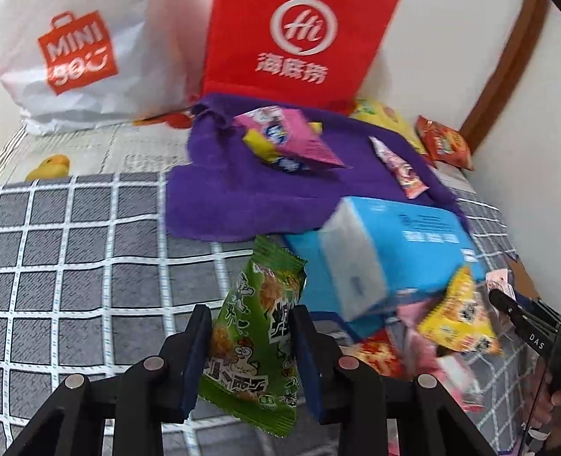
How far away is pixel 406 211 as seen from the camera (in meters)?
0.215

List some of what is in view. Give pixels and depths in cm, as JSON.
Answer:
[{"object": "purple towel", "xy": [237, 203], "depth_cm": 19.6}, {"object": "green snack packet", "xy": [261, 334], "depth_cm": 9.9}, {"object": "red paper bag", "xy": [298, 27], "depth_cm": 27.4}, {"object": "grey checked bedspread", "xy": [35, 268], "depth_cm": 13.9}]

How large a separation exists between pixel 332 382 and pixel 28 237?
0.777ft

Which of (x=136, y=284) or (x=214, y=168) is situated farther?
(x=214, y=168)

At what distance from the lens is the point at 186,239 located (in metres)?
0.201

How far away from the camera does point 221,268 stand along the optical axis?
19.5 centimetres

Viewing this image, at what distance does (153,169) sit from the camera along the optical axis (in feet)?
0.808

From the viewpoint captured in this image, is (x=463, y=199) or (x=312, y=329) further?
(x=463, y=199)

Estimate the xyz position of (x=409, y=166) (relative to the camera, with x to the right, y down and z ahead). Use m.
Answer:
(0.192, -0.092, 0.360)

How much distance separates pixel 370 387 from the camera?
62 mm

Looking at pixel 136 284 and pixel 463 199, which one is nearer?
pixel 136 284

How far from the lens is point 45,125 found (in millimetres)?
226

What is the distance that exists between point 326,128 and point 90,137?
1.058 feet

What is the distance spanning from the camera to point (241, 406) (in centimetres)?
9.5

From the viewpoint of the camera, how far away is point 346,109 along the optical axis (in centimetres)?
38.5

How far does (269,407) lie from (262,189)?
0.640 ft

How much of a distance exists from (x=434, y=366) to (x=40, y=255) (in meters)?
0.320

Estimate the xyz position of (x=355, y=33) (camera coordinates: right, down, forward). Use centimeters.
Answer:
(10.9, -26.2, 28.4)
